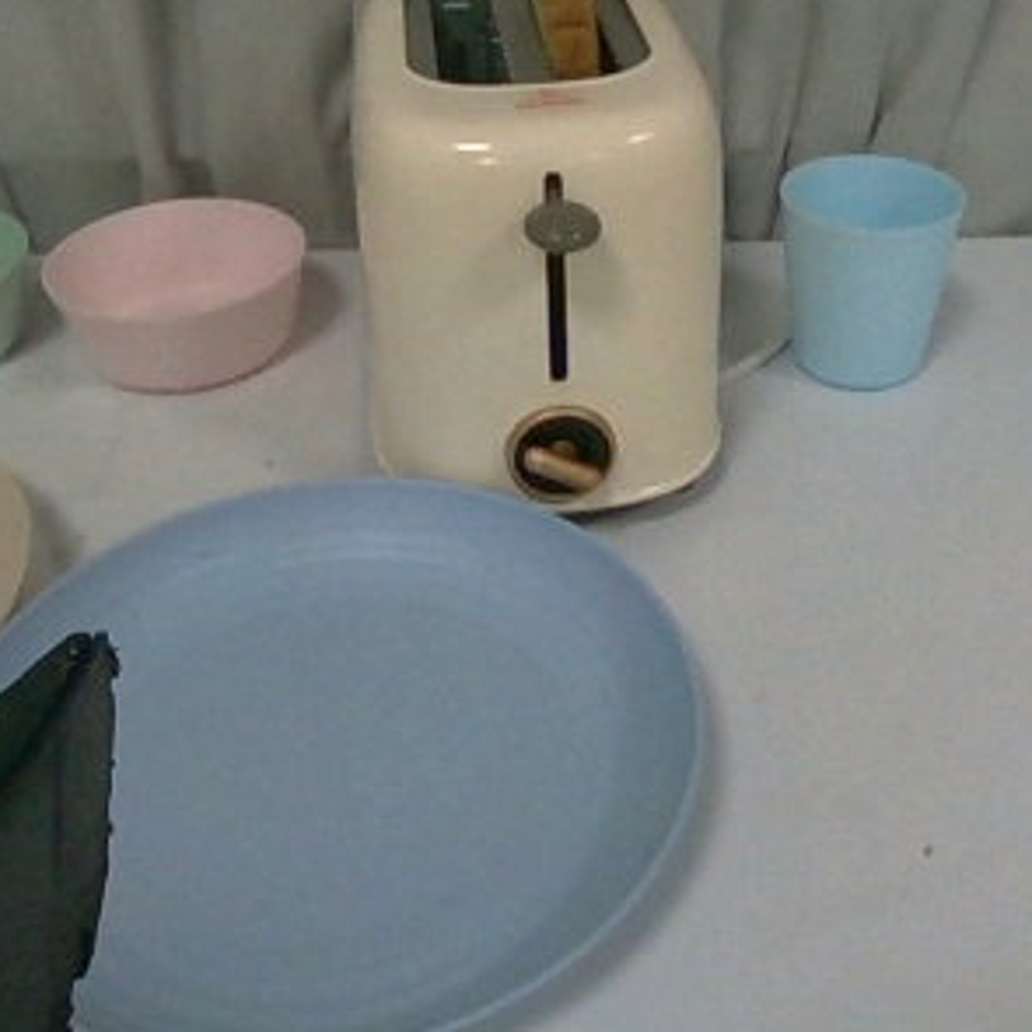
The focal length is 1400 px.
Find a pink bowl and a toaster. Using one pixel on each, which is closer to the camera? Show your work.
Pink bowl: pixel (159, 260), depth ≈ 67.8 cm
Toaster: pixel (540, 215), depth ≈ 45.1 cm
Comparison: 45.1 < 67.8
Answer: toaster
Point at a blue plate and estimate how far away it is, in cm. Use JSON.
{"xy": [411, 774], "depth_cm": 42.0}
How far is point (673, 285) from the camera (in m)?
0.49
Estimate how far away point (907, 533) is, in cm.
52.6
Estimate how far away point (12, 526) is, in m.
0.50
